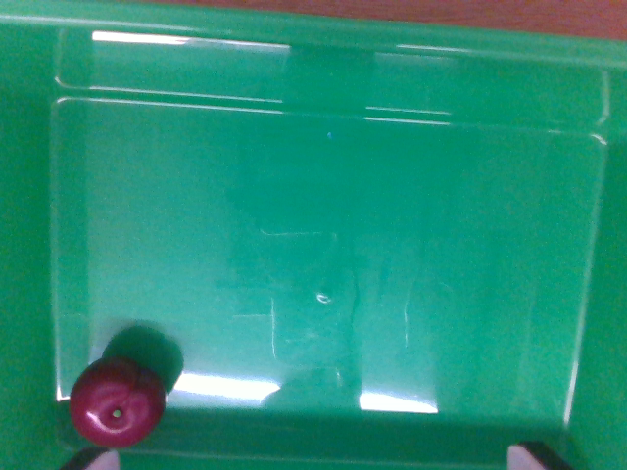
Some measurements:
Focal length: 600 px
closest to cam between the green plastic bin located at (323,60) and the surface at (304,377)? The green plastic bin located at (323,60) is closest.
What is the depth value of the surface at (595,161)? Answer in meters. Its depth is about 0.376 meters.
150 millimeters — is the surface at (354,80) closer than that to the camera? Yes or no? No.
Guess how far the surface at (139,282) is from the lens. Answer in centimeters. It's 38.3 centimeters away.
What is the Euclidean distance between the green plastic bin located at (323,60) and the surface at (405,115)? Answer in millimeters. Close to 60 millimeters.
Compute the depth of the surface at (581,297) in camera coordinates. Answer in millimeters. Looks like 392 millimeters.
